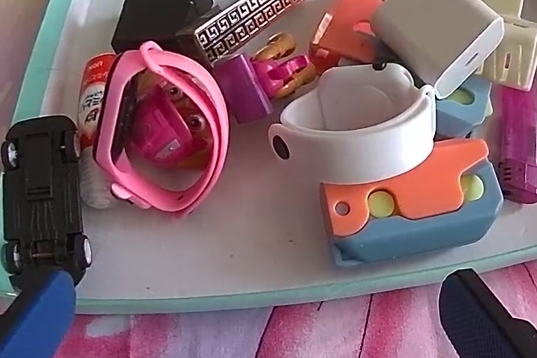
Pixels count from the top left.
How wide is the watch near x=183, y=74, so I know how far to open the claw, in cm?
4.6 cm

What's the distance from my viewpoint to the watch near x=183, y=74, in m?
0.150 m

